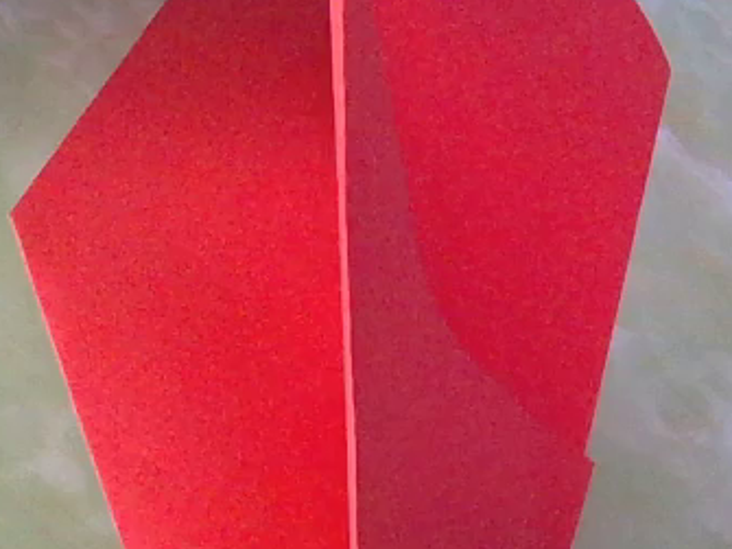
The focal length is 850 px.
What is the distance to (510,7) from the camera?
0.601 feet

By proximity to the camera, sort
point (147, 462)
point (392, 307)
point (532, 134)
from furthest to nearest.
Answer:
point (532, 134) > point (392, 307) > point (147, 462)

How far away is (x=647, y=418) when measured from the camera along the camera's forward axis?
5.77 inches

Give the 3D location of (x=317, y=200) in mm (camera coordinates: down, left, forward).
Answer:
(-12, 8, 147)

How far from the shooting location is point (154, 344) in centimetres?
12.7

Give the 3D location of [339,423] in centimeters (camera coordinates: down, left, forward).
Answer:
(2.3, 0.4, 12.8)

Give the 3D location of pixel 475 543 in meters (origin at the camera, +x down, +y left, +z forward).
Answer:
(0.040, -0.016, 0.125)

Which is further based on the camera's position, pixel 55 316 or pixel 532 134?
pixel 532 134

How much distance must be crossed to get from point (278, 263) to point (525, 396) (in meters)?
0.05

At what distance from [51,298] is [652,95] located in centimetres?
12.9

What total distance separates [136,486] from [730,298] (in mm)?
116

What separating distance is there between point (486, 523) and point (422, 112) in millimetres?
76

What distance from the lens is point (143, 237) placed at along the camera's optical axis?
0.14 m

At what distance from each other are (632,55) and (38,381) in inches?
5.48

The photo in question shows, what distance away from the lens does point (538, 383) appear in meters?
0.14

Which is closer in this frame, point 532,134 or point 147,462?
point 147,462

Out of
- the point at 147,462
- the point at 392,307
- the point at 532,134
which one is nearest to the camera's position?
the point at 147,462

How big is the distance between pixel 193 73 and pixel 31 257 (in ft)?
0.15

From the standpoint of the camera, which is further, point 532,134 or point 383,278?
point 532,134

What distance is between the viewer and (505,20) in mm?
181

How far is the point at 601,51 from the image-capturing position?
185 millimetres

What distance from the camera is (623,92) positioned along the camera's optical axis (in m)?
0.18

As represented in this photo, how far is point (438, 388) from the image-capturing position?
0.14 metres
